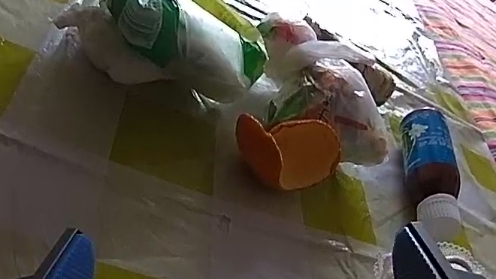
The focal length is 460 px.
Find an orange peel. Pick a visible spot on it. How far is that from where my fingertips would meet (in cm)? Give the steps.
Where the fingertips would meet: at (242, 227), depth: about 13.1 cm
Orange peel: at (288, 150), depth: about 25.4 cm
Ahead = object depth - fingertip depth = 25.4 - 13.1 = 12.3 cm
Right of the fingertips: about 2.5 cm
Down from the fingertips: about -1.1 cm
Distance = sqrt(ahead^2 + right^2 + down^2) = sqrt(12.3^2 + 2.5^2 + (-1.1)^2) = 12.6 cm
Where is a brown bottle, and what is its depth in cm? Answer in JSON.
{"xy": [428, 153], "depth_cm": 32.2}
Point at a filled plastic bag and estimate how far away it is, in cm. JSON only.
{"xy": [340, 92], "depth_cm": 28.5}
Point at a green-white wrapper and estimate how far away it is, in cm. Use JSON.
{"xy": [167, 17], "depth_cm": 21.1}
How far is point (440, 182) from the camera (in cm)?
30.8
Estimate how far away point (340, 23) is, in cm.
51.8
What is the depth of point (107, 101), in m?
0.243
